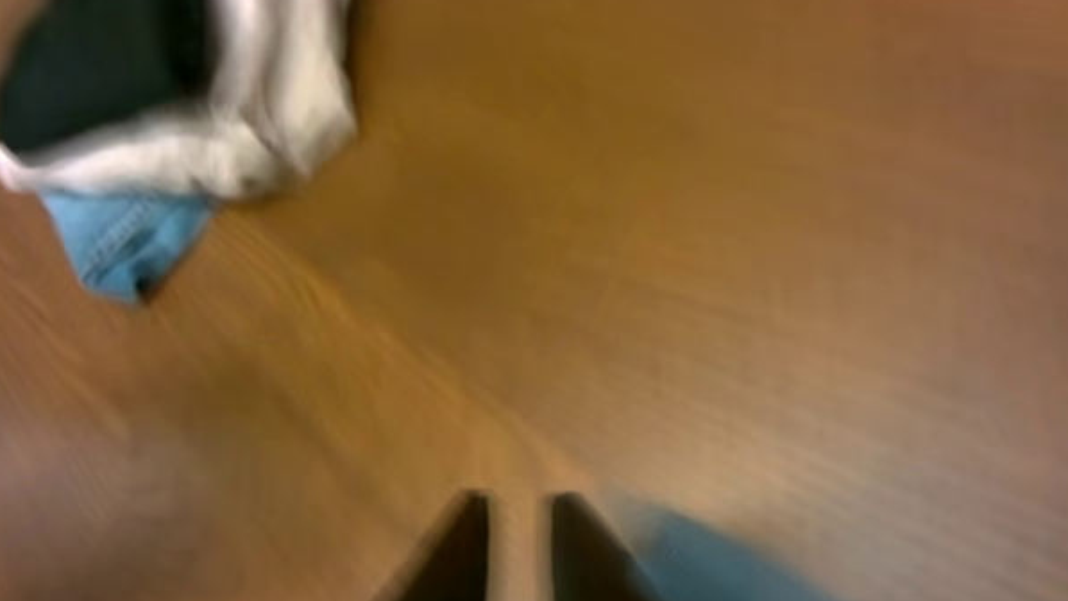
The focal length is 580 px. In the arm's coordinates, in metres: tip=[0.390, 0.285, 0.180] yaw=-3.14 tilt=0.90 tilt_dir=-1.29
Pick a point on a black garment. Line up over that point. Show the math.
Black garment: pixel (111, 52)
Spot straight below the gripper: (655, 553)
Error right in the image ≈ -0.317 m
Error up in the image ≈ 0.302 m
Image right, in the arm's axes = (cos(yaw), sin(yaw)) = (cos(-3.14), sin(-3.14)) = (-1.000, -0.002)
Image up, in the arm's axes = (-sin(yaw), cos(yaw)) = (0.002, -1.000)
Move = error right × image right + error up × image up = -0.317 × (-1.000, -0.002) + 0.302 × (0.002, -1.000) = (0.318, -0.301) m
Goal = tip + move = (0.390, 0.285) + (0.318, -0.301) = (0.708, -0.016) m
Distance to move = √(0.318² + (-0.301)²) = 0.438 m
Lined up before moving (within 0.02 m)? 0.438 ≥ 0.02, so no
